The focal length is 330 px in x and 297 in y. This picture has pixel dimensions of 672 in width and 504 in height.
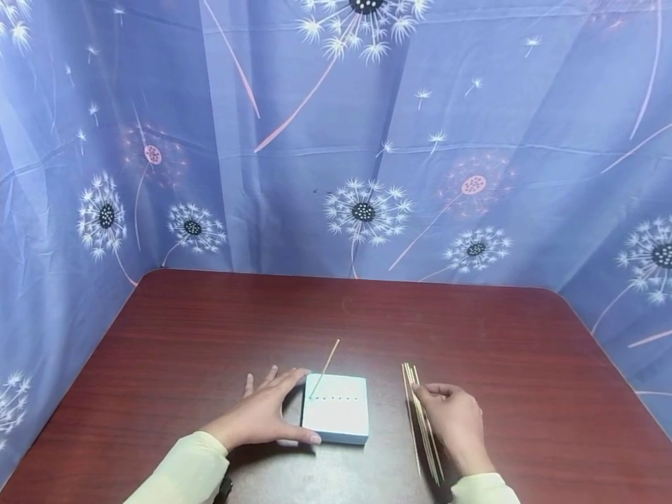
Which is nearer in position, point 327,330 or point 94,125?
point 94,125

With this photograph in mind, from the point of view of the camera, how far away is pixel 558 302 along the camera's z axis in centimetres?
84.4

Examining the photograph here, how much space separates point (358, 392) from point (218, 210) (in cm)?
46.2

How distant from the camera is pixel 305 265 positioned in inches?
31.13

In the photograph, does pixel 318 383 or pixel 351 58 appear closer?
pixel 351 58

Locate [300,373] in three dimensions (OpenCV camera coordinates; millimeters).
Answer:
(-59, 223, 545)

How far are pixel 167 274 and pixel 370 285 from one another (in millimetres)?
506

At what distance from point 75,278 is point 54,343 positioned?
0.107m

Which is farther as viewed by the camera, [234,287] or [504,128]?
[234,287]

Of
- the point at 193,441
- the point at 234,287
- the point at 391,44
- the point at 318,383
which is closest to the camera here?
the point at 193,441

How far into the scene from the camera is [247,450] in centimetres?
50.5

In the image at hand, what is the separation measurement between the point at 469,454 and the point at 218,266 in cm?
62.5

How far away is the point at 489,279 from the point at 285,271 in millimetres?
497

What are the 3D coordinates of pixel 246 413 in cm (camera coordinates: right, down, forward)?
(-12.1, 24.4, 44.3)

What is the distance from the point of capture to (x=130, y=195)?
65.3 cm

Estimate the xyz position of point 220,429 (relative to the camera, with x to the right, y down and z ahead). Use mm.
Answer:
(-148, 255, 416)

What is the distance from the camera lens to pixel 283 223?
69.8cm

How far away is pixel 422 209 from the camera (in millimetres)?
675

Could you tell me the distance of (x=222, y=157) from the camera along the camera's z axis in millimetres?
580

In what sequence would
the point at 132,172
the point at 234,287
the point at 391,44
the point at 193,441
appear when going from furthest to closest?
1. the point at 234,287
2. the point at 132,172
3. the point at 391,44
4. the point at 193,441

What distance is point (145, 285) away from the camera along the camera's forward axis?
0.739 m

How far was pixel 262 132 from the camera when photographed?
1.834 ft

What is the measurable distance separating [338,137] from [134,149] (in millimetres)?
394
